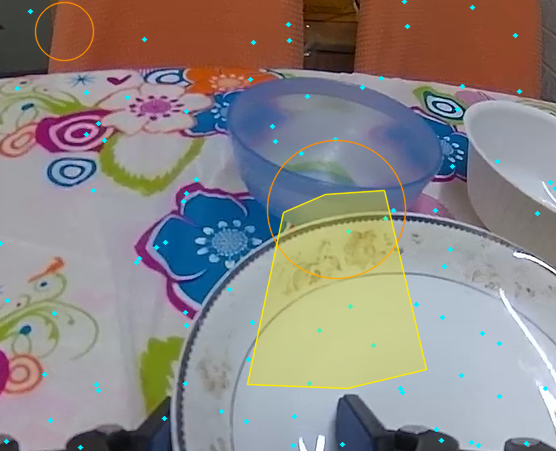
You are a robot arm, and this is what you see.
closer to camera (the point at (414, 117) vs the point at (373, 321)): The point at (373, 321).
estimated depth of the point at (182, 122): 297mm.
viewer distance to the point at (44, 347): 171mm.
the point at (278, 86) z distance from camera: 259mm.
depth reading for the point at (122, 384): 166mm.
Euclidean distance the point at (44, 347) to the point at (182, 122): 167mm.
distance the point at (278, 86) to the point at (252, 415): 170mm.
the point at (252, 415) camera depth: 154mm.
